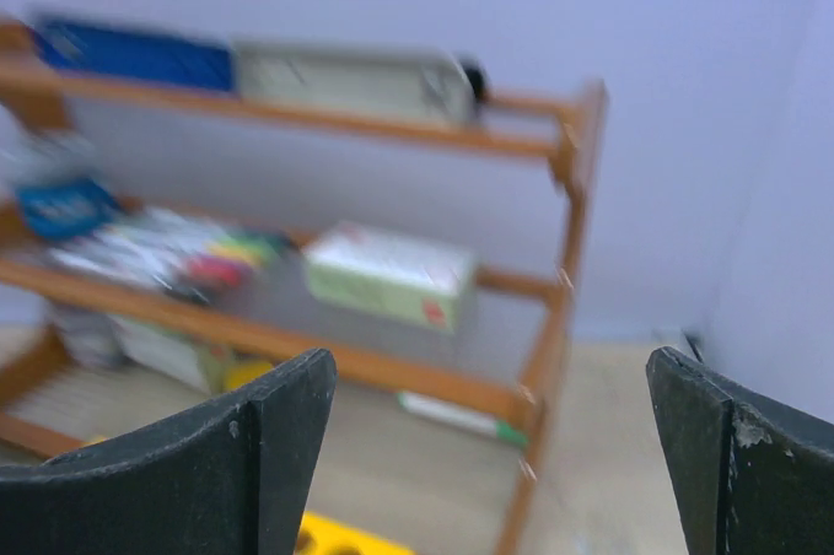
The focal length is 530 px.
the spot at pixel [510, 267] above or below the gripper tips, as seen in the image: above
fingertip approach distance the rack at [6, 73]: 251 millimeters
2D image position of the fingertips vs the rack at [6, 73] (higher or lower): lower
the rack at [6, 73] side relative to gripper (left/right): left
